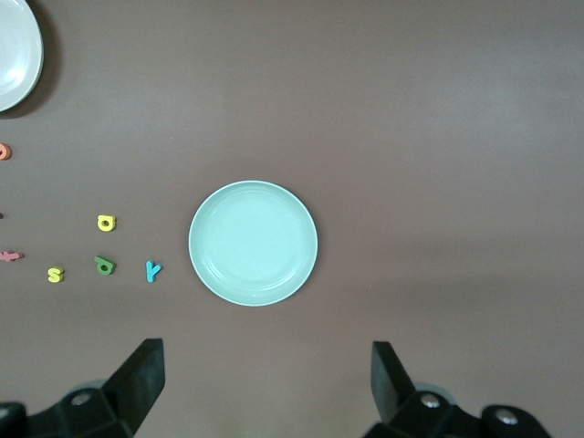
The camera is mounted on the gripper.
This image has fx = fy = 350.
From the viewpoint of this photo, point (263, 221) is 55.9 cm away.
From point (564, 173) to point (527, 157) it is 6.5 cm.
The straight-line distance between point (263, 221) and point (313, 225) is 8.1 cm.
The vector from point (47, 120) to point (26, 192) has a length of 12.1 cm.
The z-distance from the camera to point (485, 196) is 55.5 cm.
